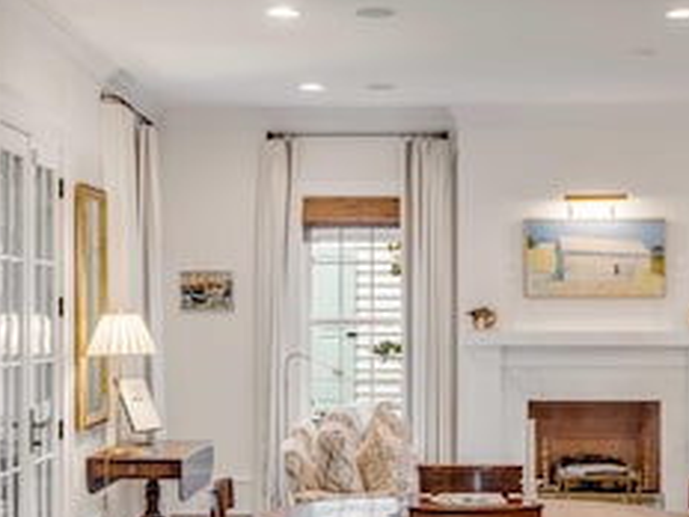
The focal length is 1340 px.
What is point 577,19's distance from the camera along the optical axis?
636cm

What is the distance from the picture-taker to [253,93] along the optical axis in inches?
339

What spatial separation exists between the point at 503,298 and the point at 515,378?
1.78 ft

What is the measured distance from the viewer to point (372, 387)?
924cm

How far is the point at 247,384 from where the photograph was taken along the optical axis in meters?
9.20

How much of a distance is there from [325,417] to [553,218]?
2.35 metres

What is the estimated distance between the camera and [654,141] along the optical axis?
8.96 metres

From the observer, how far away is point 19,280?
20.0 ft

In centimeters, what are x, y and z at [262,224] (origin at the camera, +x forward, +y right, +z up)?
(921, -56, 23)

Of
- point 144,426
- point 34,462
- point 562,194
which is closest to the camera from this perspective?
point 34,462

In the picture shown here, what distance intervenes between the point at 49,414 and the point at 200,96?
112 inches

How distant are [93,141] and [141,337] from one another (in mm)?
1118

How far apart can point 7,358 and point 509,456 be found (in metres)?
3.98

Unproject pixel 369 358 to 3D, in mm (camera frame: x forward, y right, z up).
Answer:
(9244, 177, -692)

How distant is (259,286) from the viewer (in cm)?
917

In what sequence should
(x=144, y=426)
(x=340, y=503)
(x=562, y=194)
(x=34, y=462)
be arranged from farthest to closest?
(x=562, y=194)
(x=144, y=426)
(x=34, y=462)
(x=340, y=503)

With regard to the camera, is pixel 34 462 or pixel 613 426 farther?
pixel 613 426

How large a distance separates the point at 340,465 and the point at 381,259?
2285 millimetres

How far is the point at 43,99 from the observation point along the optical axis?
6.42 meters

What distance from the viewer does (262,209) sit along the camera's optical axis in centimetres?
922

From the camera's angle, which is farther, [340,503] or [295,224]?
[295,224]

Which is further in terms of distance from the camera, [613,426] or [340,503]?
[613,426]

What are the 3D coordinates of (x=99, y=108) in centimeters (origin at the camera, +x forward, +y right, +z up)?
(756, -137, 83)
